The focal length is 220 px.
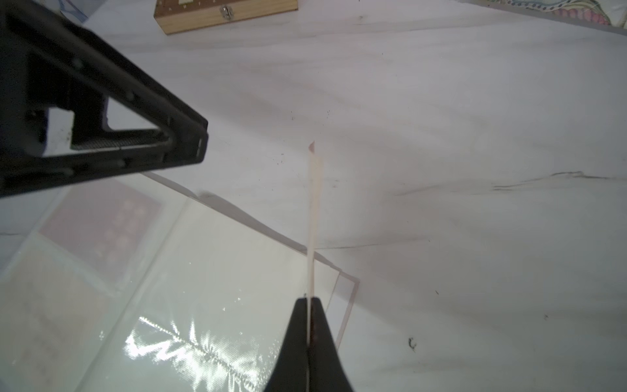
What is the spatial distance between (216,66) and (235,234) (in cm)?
25.6

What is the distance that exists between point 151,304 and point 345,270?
21.3cm

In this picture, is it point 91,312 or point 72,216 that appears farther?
point 72,216

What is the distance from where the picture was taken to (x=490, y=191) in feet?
0.81

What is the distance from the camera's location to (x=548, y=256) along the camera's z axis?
0.22m

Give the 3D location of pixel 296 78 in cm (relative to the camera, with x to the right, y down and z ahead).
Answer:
(-1.4, -15.2, 32.5)

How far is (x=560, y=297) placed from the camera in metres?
0.21

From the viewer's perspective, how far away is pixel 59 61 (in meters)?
0.07

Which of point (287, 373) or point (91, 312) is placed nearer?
point (287, 373)

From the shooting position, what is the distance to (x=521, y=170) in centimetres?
25.1

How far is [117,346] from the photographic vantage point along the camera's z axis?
228 millimetres

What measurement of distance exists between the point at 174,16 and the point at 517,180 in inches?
20.87

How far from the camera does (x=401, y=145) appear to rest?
0.901 feet

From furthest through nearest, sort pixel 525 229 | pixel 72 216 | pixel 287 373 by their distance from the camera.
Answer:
1. pixel 72 216
2. pixel 525 229
3. pixel 287 373

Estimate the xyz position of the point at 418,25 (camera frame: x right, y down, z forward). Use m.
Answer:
(0.173, -0.233, 0.337)

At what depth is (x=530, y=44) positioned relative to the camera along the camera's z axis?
30.8cm

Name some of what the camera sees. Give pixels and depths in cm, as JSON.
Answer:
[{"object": "checkered wooden chessboard box", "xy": [223, 13], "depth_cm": 35.7}]

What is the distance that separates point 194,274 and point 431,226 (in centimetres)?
26.7
